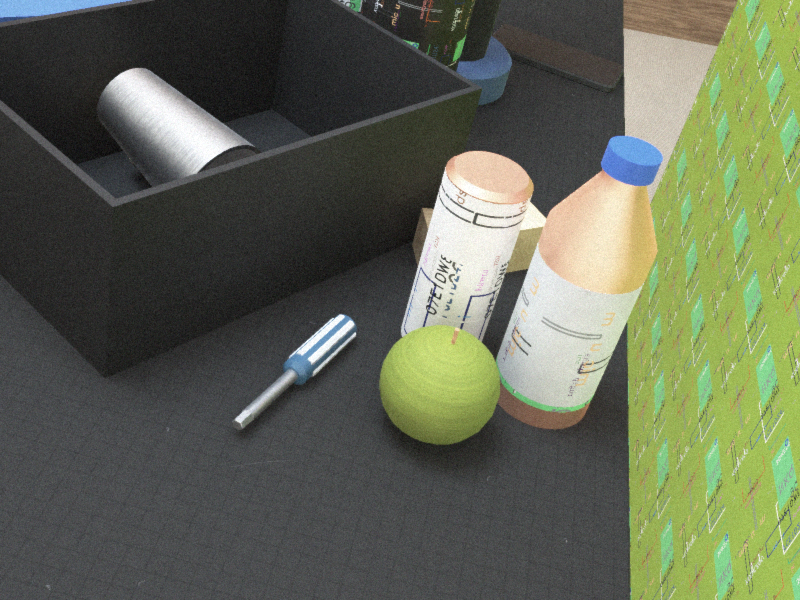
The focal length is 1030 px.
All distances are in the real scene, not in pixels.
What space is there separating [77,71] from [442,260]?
29.2cm

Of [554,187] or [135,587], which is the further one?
[554,187]

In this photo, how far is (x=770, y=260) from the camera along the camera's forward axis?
130.8cm

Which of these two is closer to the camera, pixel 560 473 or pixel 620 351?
pixel 560 473

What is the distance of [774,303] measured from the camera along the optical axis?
4.105 ft

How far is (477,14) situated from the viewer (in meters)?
0.923

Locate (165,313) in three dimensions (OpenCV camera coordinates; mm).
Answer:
(-137, 8, 599)

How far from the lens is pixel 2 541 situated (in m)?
0.495

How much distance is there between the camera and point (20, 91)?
67.8cm

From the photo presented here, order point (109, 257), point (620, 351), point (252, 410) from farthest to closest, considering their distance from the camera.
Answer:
point (620, 351), point (252, 410), point (109, 257)

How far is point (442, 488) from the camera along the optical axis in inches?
22.87

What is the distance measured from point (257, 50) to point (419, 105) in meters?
0.203

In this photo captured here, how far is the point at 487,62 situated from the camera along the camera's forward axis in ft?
3.149

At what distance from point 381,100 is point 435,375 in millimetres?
290

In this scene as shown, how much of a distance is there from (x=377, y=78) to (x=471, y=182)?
0.222 meters

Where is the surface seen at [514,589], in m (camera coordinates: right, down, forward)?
(0.060, 0.151, 0.537)

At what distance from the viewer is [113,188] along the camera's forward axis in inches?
28.90
